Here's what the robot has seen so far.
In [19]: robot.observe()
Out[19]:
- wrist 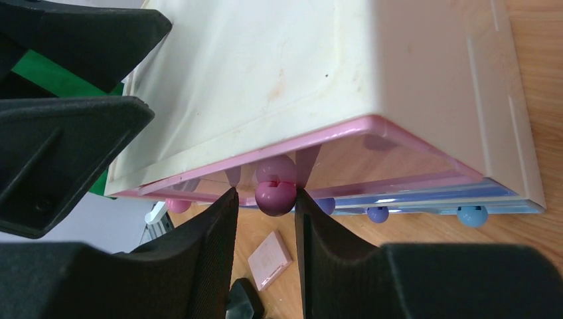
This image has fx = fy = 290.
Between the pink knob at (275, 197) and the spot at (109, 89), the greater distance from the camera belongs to the spot at (109, 89).
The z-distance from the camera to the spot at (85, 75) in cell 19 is 197 mm.
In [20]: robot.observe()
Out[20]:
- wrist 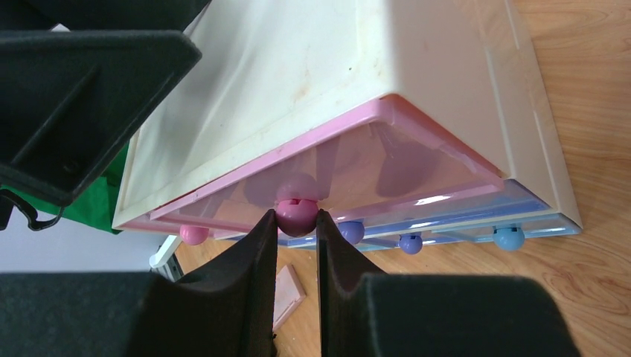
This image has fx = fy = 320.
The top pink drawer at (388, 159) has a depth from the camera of 95 mm.
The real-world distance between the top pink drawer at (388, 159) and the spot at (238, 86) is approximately 67 mm.
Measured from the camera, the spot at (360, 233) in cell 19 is 317 mm away.
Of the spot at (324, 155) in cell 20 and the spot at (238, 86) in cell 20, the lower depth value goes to the spot at (324, 155) in cell 20.
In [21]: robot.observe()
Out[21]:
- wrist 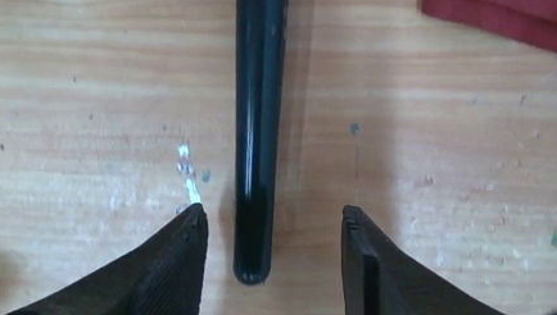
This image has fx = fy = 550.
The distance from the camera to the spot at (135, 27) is 164 mm.
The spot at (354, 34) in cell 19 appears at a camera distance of 75 mm.
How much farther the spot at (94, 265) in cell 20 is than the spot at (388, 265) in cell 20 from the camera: 415 mm.
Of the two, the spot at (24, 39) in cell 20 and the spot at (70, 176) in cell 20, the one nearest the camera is the spot at (24, 39) in cell 20.
